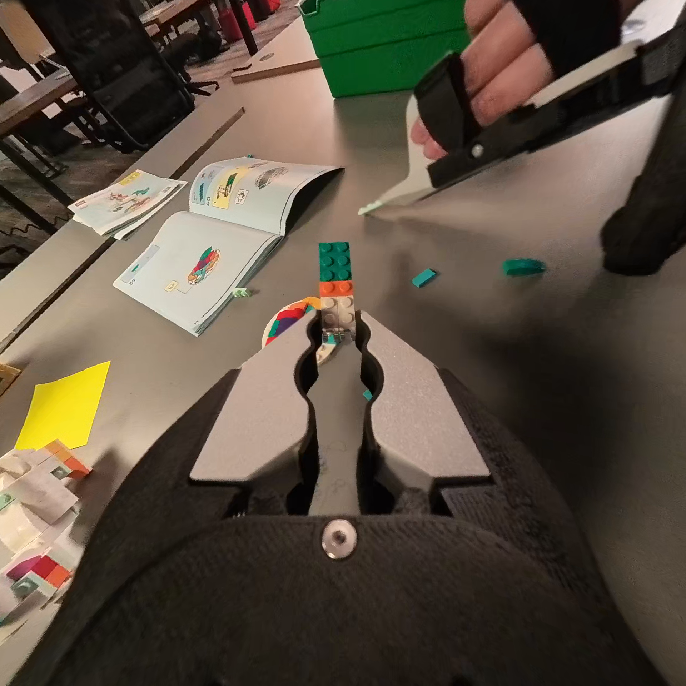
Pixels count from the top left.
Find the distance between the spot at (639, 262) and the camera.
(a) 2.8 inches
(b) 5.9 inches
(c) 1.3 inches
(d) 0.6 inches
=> (b)
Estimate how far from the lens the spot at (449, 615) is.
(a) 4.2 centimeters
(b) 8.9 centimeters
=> (a)
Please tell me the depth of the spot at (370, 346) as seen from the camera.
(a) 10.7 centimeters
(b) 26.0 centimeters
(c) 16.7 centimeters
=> (a)
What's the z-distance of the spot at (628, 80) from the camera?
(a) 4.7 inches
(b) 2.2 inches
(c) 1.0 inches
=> (a)
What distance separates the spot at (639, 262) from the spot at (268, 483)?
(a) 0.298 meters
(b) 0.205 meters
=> (b)
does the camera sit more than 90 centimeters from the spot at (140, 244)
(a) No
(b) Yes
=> (a)
